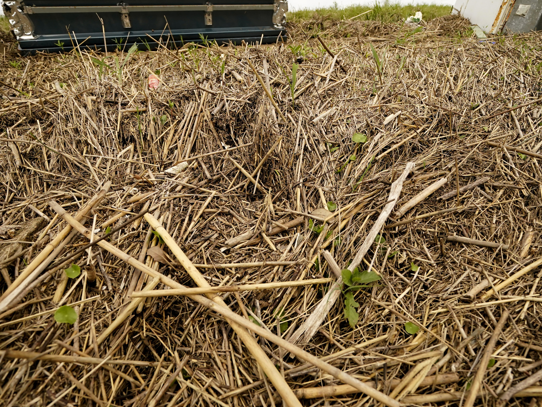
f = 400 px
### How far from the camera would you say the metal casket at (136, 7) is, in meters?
2.7 m

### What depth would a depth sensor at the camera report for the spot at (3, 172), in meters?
1.5 m

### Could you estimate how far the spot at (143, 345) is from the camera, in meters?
1.3 m

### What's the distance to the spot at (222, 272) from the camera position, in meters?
1.3 m

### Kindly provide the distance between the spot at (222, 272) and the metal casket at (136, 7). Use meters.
2.3 m

